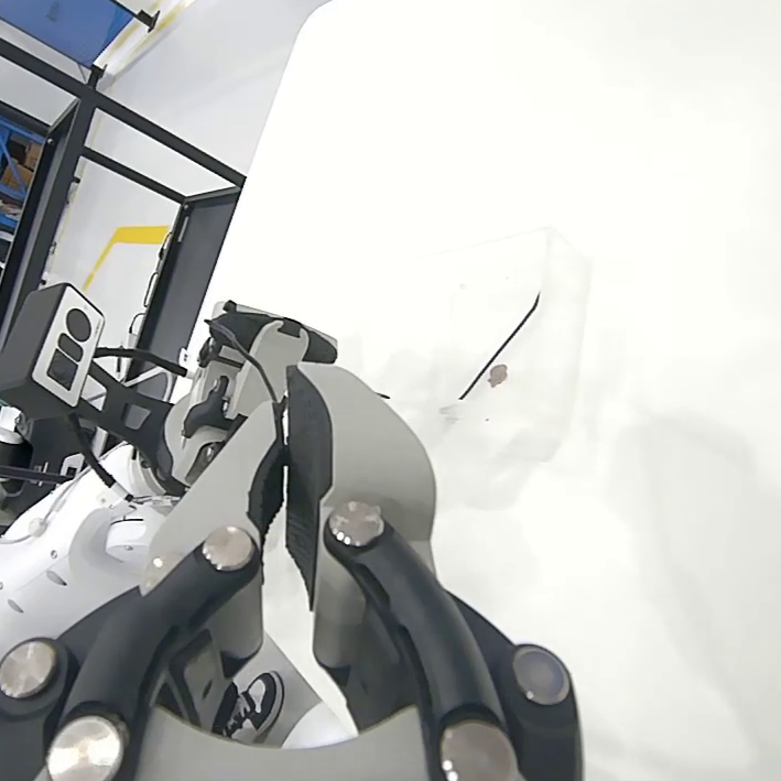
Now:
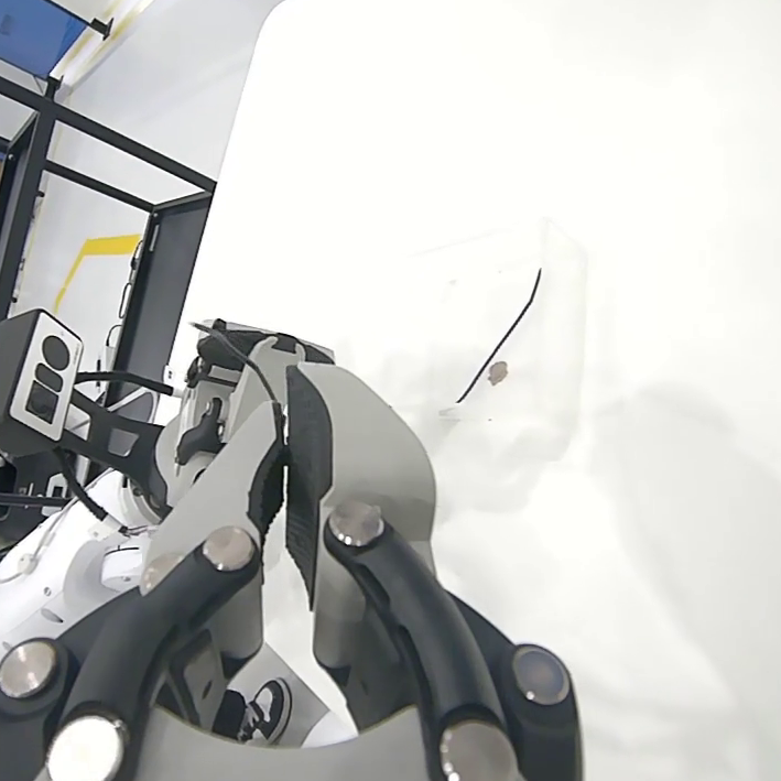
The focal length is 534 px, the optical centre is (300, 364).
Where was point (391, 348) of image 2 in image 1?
[399, 346]
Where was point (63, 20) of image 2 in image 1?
[110, 10]
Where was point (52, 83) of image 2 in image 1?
[95, 71]
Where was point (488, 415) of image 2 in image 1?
[486, 415]
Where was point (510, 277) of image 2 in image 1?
[515, 283]
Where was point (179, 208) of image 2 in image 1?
[208, 201]
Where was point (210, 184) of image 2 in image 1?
[240, 179]
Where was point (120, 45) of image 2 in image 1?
[164, 38]
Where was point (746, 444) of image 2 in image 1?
[731, 457]
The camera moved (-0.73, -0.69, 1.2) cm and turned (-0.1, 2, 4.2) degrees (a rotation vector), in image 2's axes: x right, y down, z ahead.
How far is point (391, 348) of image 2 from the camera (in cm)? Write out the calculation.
Same point in image 1: (399, 346)
Lens distortion: small
With the camera's turn undone = (399, 346) rotated by (0.1, -2, -4.2) degrees = (378, 339)
Disparity in x = 378 - 391 = -13 px
Pixels from centre = 378 - 300 = 78 px
Depth = (focal length * move right - pixels from centre * move ahead) / disparity = (534 * (-0.73) - 78 * 1.2) / (-13) = (-389.82 - 93.6) / (-13) = -483.42 / (-13) = 37.2 cm
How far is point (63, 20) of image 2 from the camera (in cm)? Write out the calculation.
Same point in image 1: (110, 10)
Lens distortion: too large to triangulate
Depth: about 357.2 cm
